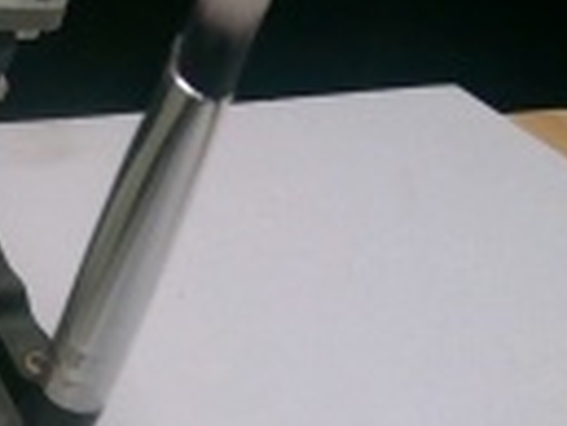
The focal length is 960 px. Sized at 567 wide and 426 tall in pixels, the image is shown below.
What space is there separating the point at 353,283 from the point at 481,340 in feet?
0.184

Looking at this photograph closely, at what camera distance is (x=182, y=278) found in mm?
408

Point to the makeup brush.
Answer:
[120, 278]

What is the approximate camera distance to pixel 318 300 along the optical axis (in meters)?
0.409

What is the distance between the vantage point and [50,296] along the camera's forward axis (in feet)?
1.241

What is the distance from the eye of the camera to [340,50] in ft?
4.569

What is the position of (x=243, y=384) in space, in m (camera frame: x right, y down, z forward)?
(-0.014, 0.062, 0.352)

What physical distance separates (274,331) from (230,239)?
0.229ft

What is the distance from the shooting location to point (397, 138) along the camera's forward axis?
568mm

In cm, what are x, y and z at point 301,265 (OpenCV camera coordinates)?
(0.6, 2.3, 43.3)

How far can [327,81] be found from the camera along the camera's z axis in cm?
140.9

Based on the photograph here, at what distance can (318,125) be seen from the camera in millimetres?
570

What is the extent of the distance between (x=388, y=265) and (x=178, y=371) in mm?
129

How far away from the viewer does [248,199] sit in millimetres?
478
